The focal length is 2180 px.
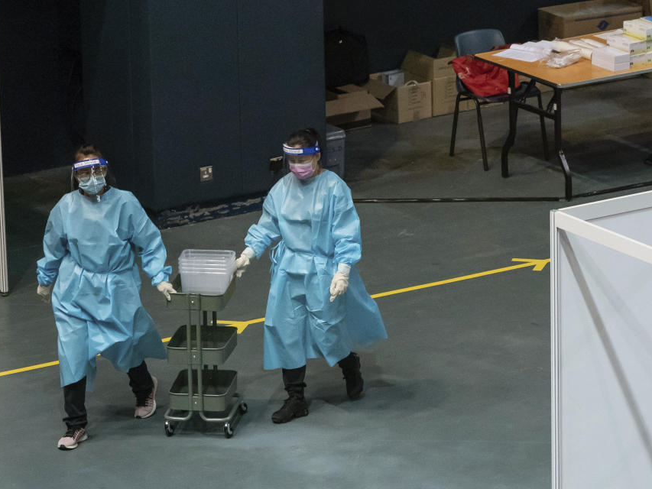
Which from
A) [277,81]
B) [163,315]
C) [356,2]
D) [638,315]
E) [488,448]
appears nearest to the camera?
[638,315]

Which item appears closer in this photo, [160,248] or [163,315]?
[160,248]

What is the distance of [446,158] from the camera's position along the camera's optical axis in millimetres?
20799

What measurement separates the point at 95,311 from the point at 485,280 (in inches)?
188

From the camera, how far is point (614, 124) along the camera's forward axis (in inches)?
879

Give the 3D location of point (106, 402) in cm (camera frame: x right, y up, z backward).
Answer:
(-126, -91, -1250)

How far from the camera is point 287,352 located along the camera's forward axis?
38.3 feet

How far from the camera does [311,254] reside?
1159 centimetres

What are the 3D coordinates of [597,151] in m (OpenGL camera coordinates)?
(2.58, 0.88, -20.74)

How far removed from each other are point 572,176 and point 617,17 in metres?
5.66

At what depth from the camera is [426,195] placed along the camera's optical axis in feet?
61.9

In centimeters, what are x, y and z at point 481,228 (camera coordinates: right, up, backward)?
(123, 12, -1731)

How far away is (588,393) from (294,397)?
20.0ft

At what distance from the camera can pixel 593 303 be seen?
5.89 metres

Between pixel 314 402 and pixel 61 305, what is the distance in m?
1.84

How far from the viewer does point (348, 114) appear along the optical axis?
22641 mm

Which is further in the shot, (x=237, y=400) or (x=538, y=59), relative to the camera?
(x=538, y=59)

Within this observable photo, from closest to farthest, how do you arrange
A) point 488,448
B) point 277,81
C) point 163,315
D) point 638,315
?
1. point 638,315
2. point 488,448
3. point 163,315
4. point 277,81

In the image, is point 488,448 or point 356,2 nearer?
point 488,448

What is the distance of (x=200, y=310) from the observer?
37.2 ft

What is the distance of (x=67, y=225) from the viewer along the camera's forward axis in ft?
36.6

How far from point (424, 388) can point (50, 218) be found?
2536 mm

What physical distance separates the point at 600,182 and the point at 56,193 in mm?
4818
